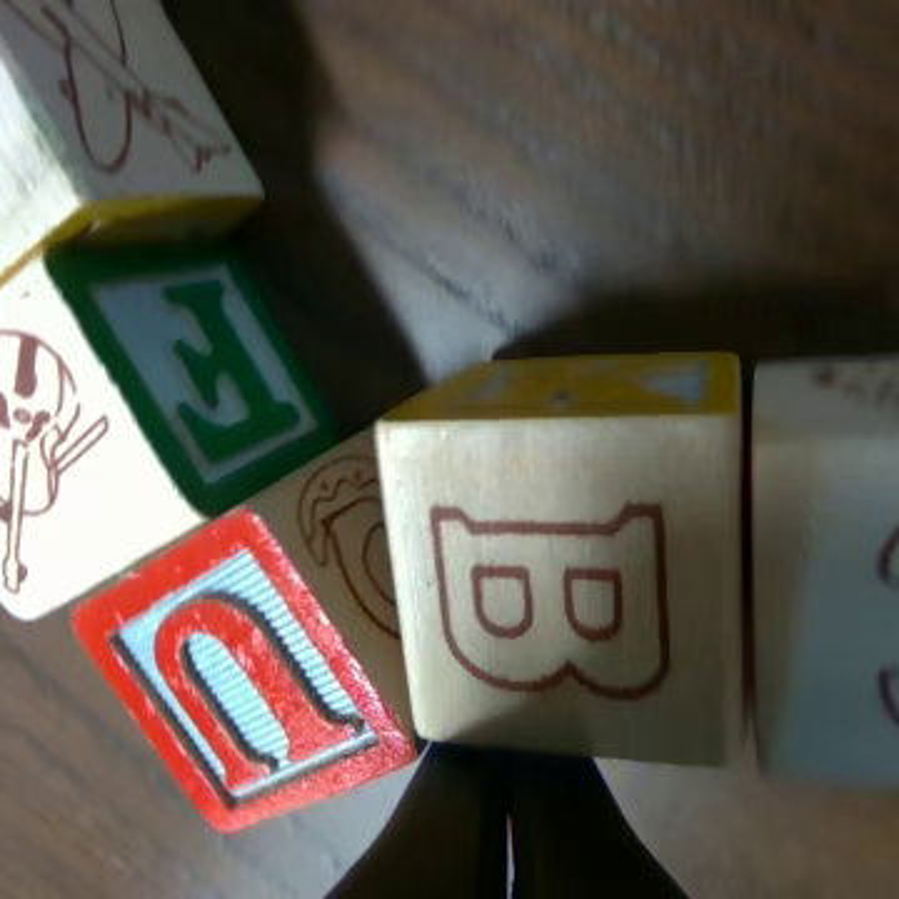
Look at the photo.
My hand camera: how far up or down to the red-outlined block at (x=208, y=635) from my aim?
Looks like 0.7 inches up.

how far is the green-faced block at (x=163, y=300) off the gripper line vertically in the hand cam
Just 1.9 inches up.

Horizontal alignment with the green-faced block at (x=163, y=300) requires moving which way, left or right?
Looks like left.

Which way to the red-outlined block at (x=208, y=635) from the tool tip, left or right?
Going by the photo, left.

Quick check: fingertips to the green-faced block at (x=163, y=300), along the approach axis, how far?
Still 0.6 inches.

